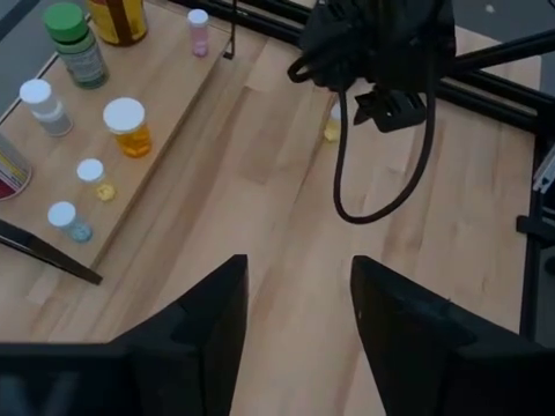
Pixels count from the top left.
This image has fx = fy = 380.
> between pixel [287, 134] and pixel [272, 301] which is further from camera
pixel [287, 134]
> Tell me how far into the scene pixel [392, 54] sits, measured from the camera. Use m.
0.300 m
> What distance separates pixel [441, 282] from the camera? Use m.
0.504 m
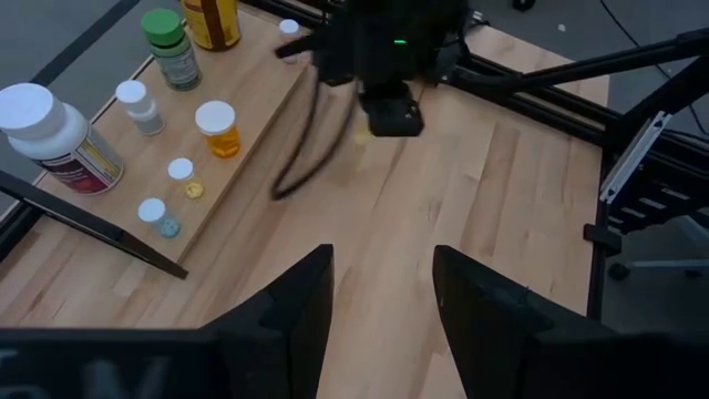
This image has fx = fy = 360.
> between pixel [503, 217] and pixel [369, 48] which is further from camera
pixel [503, 217]
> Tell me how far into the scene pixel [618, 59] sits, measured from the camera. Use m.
0.496 m
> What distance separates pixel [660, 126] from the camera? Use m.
0.544 m
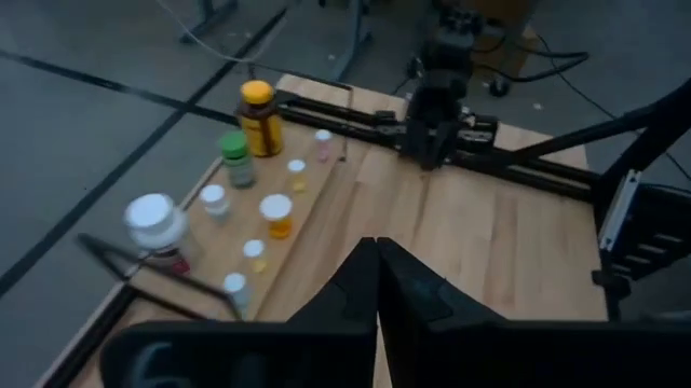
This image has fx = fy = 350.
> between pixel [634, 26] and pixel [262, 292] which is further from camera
pixel [634, 26]
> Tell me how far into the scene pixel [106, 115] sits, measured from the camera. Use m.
2.051 m
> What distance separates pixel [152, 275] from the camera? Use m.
0.519 m
